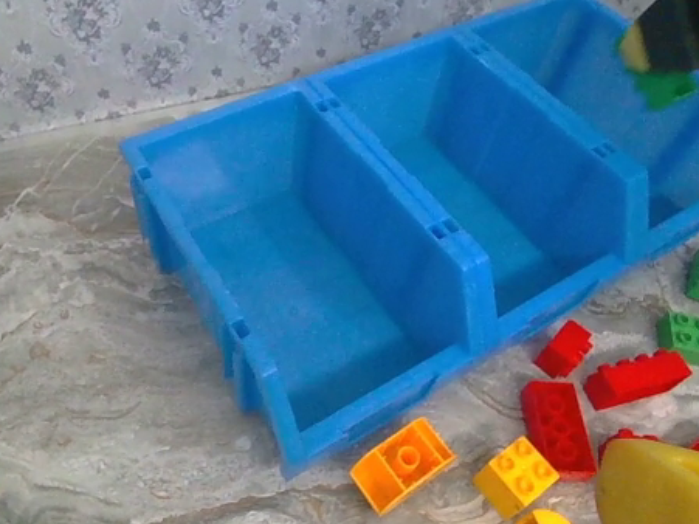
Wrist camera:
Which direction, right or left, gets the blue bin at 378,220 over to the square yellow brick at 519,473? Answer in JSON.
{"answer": "right"}
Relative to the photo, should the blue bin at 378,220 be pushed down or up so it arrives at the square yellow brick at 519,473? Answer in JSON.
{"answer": "down"}
